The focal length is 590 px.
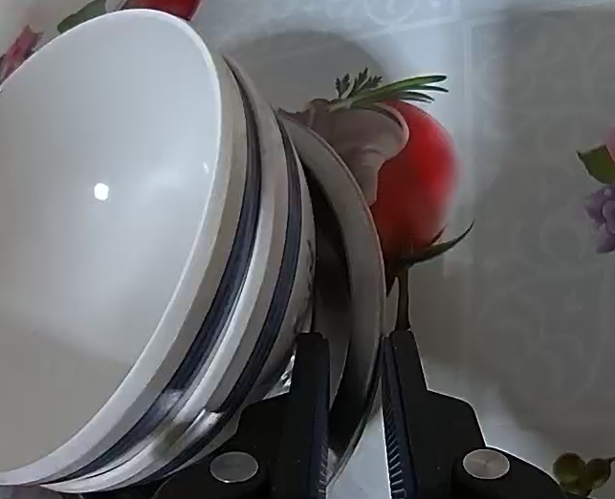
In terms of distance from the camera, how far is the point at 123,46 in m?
0.130

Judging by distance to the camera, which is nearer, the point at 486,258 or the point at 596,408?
the point at 596,408

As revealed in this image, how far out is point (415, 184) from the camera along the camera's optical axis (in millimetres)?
171

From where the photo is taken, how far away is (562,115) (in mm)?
152

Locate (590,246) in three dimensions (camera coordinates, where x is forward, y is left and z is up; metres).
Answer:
(0.139, -0.072, 0.000)

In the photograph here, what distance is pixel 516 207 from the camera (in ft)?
0.500

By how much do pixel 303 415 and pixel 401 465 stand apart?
0.018m

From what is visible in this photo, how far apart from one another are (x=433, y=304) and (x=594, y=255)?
45mm

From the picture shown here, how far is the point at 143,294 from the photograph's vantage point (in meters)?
0.158

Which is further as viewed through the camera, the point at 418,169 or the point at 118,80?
the point at 418,169

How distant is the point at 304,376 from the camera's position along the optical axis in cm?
10.1

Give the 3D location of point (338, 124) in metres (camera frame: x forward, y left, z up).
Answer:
(0.192, -0.010, 0.041)

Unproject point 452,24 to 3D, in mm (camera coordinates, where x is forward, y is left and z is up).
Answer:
(181, -48, 74)

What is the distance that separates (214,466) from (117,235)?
95 mm

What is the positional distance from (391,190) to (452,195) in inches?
0.78

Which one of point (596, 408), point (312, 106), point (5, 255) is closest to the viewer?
point (596, 408)

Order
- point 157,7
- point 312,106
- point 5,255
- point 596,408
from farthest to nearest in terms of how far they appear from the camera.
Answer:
point 157,7
point 312,106
point 5,255
point 596,408

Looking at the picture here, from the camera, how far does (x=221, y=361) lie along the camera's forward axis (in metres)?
0.098

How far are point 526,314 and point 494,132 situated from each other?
0.178ft

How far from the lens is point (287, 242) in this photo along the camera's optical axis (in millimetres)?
108

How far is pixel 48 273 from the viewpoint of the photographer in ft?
0.514

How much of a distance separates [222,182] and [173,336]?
2.7cm
